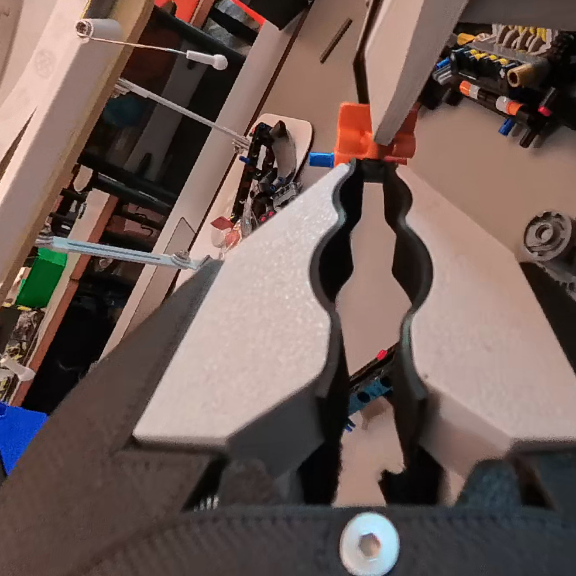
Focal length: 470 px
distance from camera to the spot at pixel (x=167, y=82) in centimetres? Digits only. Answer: 132.2
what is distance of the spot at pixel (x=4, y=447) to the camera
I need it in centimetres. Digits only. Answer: 58.5
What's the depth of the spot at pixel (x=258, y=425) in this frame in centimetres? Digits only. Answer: 7.0
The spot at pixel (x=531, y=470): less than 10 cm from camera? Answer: Yes
